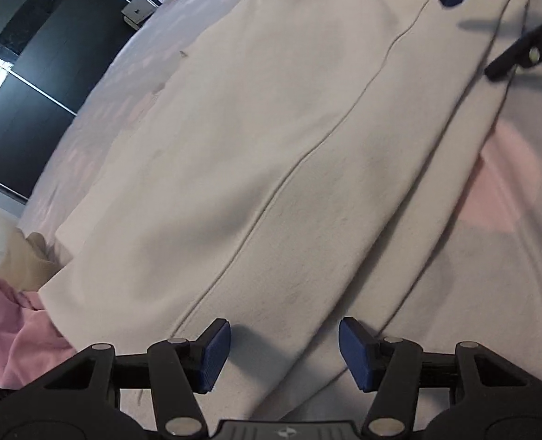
* **pixel (342,186)–pixel (373,141) distance (cm):** 3.1
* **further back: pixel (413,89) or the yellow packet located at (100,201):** Not visible.
* **viewer distance to the pale bed cover located at (538,235) (cm):** 11.9
